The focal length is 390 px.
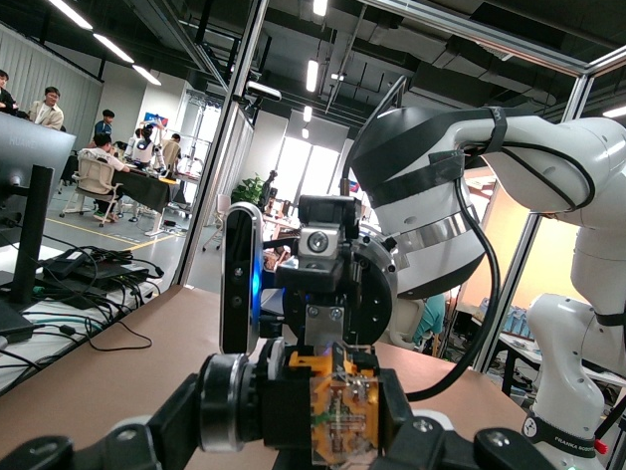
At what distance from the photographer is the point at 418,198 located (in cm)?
35.8

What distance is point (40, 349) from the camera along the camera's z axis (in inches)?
30.45

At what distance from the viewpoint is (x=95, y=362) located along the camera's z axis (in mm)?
778

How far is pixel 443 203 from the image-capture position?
35.7cm

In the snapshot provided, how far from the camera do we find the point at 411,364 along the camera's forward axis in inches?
53.97

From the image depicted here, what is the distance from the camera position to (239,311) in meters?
0.242

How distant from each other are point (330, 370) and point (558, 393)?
0.839m

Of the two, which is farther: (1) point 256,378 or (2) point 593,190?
(2) point 593,190

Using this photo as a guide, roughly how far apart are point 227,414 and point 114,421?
0.629m

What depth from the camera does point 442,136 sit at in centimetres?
36.0

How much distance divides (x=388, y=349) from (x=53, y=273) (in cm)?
114.7

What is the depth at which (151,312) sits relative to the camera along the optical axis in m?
1.119

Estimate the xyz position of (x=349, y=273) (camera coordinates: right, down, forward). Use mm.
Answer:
(22, 22, 225)

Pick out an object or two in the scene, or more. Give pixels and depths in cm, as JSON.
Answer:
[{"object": "switch", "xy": [343, 404], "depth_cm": 13.0}]

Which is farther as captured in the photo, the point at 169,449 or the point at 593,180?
the point at 593,180

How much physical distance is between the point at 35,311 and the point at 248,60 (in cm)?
99.4

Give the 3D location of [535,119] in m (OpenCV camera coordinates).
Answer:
(0.240, -0.124, 0.410)

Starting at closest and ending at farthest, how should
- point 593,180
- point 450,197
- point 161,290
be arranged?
point 450,197
point 593,180
point 161,290
